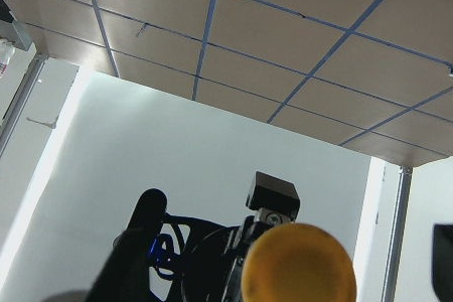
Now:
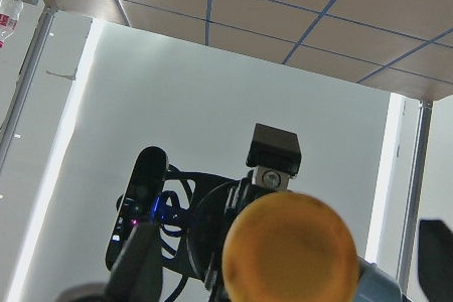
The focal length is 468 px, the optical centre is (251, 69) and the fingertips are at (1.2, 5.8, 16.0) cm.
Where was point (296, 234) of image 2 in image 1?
[306, 258]
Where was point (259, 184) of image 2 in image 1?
[264, 223]
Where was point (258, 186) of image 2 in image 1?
[264, 224]
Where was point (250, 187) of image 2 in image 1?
[257, 224]
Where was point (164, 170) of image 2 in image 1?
[163, 213]
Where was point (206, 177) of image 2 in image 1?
[202, 223]
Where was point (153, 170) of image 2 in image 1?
[153, 212]
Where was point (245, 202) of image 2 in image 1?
[254, 236]
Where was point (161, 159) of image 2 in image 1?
[162, 201]
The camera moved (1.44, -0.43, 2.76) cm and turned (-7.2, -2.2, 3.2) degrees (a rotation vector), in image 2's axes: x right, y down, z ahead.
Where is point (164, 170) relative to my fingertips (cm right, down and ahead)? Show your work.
In image 1: (163, 213)
Lens distortion: small
Corrected for the turn = (163, 213) rotated by (7.2, 2.2, -3.2) degrees = (190, 154)
Disparity in x = 190 - 164 = 26 px
Pixels from centre = 190 - 251 = -61 px
Depth = (focal length * move right - pixels from centre * move ahead) / disparity = (468 * 1.44 - (-61) * 2.76) / 26 = (673.92 - (-168.36)) / 26 = 842.28 / 26 = 32.4 cm
Right of the camera = (x - centre x) * depth / focal length = (164 - 251) * 32.4 / 468 = -6.0 cm
Down from the camera = (y - centre y) * depth / focal length = (170 - 69) * 32.4 / 468 = 7.0 cm
From the fingertips = (right, down, depth) - fingertips = (-6.0, 7.0, 32.4) - (1.2, 5.8, 16.0) = (-7.2, 1.2, 16.4) cm
Is that point where the fingertips would close? no
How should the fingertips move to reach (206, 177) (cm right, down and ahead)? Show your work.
In image 1: (202, 223)
Lens distortion: small
Corrected for the turn = (202, 223) rotated by (7.2, 2.2, -3.2) degrees = (228, 162)
Disparity in x = 228 - 206 = 22 px
Pixels from centre = 228 - 251 = -23 px
Depth = (focal length * move right - pixels from centre * move ahead) / disparity = (468 * 1.44 - (-23) * 2.76) / 22 = (673.92 - (-63.48)) / 22 = 737.4 / 22 = 33.5 cm
Right of the camera = (x - centre x) * depth / focal length = (206 - 251) * 33.5 / 468 = -3.2 cm
Down from the camera = (y - centre y) * depth / focal length = (177 - 69) * 33.5 / 468 = 7.7 cm
From the fingertips = (right, down, depth) - fingertips = (-3.2, 7.7, 33.5) - (1.2, 5.8, 16.0) = (-4.4, 1.9, 17.5) cm
Is that point where the fingertips would close? no
